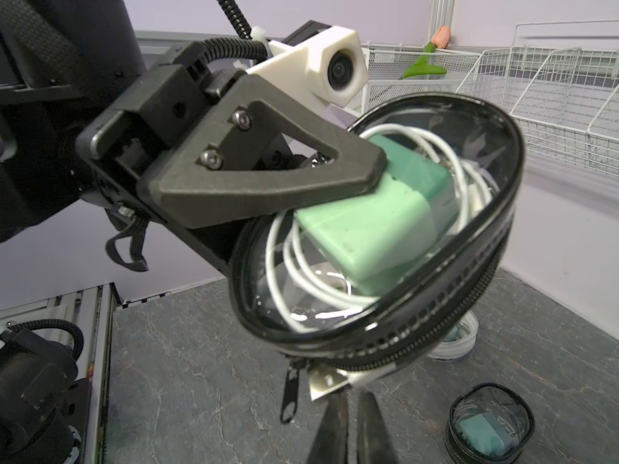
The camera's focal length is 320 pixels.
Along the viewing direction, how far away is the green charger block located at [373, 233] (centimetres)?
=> 9.4
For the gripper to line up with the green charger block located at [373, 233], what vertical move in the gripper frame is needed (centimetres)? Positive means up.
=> 4.5
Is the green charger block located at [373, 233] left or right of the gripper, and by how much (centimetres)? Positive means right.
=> 0.6
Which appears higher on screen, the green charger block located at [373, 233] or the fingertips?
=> the green charger block located at [373, 233]
